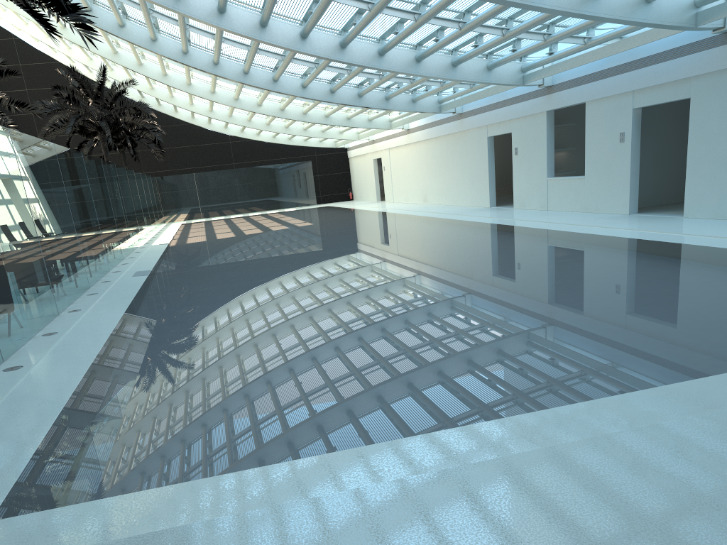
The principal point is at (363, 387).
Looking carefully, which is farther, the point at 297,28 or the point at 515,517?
the point at 297,28

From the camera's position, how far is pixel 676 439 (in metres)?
3.34

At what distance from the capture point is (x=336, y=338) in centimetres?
640

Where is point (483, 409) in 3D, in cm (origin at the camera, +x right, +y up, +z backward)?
(80, -15, -415)

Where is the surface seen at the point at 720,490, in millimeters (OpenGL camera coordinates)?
(1625, -470, -2819)

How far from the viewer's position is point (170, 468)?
12.4 ft

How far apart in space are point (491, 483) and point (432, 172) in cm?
2488

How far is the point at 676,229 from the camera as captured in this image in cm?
1112

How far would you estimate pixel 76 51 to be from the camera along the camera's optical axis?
28808 mm

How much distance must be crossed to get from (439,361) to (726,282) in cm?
391

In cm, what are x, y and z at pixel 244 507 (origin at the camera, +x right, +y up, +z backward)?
(-61, -62, -319)

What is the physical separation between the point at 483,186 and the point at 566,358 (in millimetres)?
17933

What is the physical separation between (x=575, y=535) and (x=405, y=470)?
1031 millimetres

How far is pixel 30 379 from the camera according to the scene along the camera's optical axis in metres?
6.07

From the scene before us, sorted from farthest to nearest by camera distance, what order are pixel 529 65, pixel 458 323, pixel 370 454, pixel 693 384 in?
1. pixel 529 65
2. pixel 458 323
3. pixel 693 384
4. pixel 370 454

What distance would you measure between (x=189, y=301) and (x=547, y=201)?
39.2ft

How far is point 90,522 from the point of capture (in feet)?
10.6

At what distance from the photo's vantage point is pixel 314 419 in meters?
4.31

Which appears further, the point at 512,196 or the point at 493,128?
the point at 512,196

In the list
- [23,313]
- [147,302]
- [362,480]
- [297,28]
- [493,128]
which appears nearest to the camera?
[362,480]

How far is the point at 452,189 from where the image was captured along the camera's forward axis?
79.3 ft

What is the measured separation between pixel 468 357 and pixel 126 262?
1338 centimetres

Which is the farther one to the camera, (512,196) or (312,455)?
(512,196)
